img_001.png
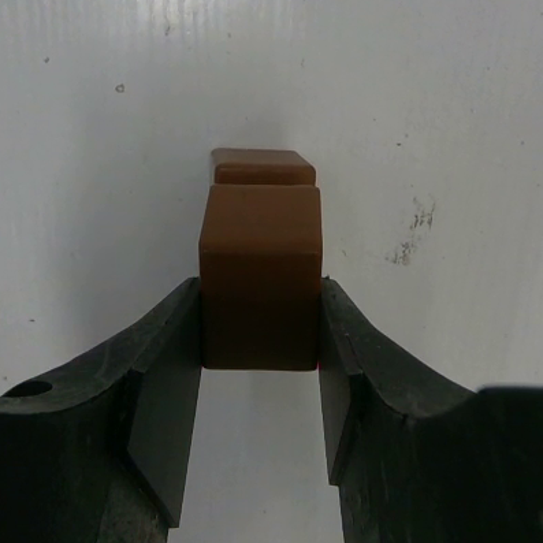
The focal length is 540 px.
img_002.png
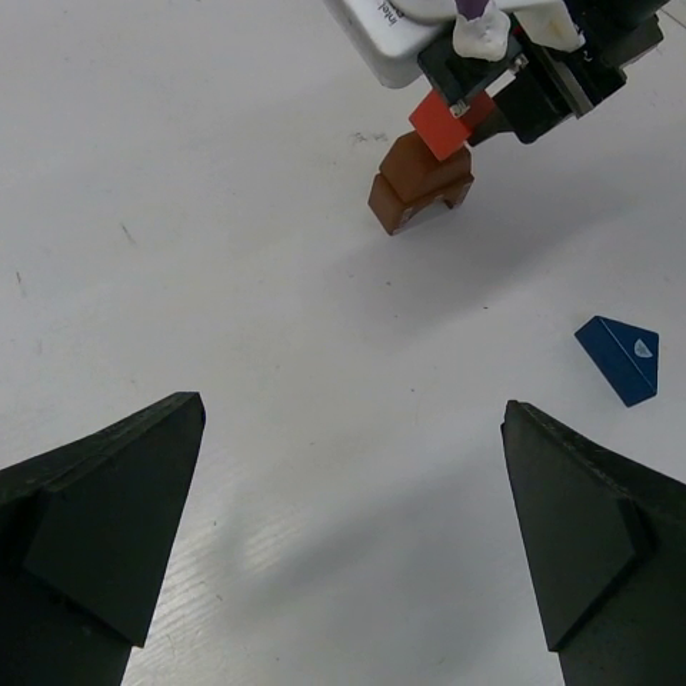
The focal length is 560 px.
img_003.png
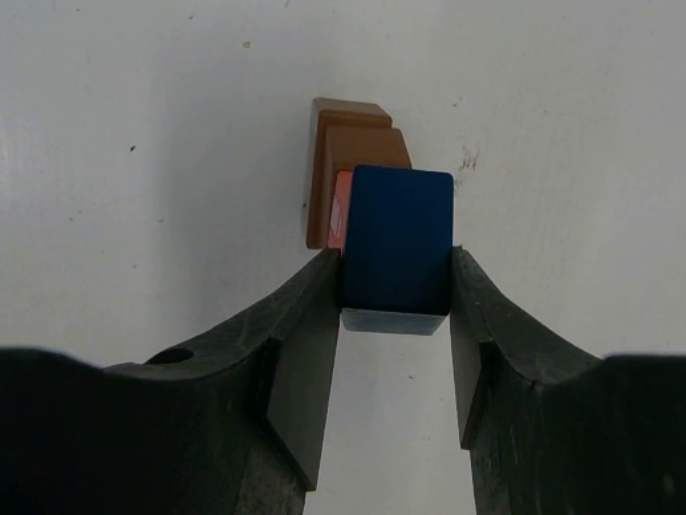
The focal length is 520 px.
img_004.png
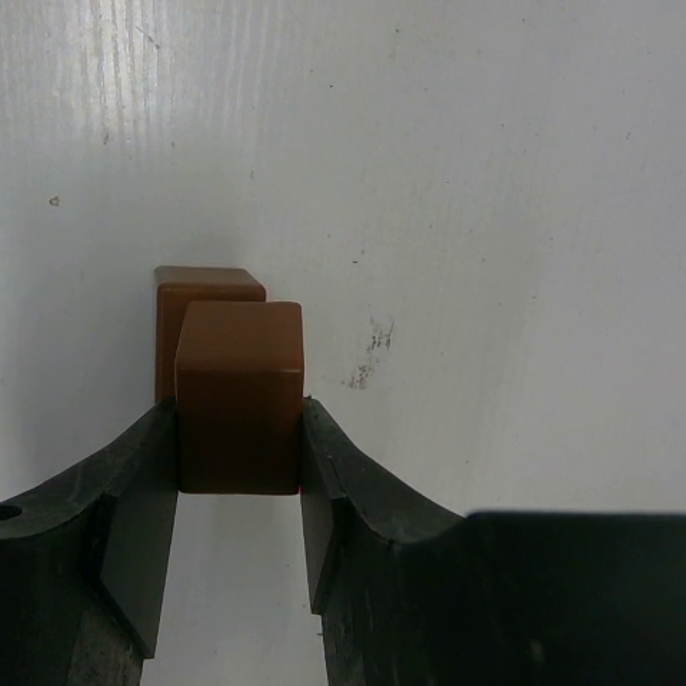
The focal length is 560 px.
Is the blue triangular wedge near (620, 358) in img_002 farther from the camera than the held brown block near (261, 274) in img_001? Yes
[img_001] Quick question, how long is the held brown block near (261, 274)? 47 mm
